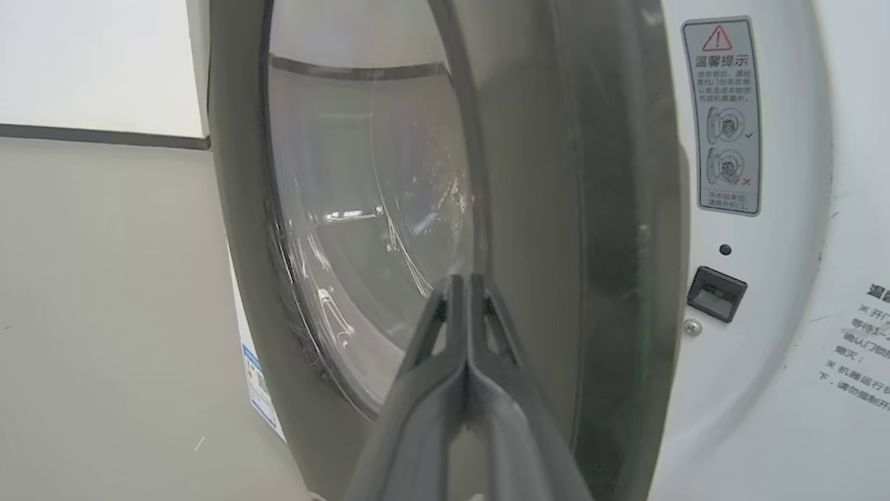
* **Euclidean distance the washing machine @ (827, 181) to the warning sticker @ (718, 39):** 7 centimeters.
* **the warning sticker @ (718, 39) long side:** 8 centimeters.
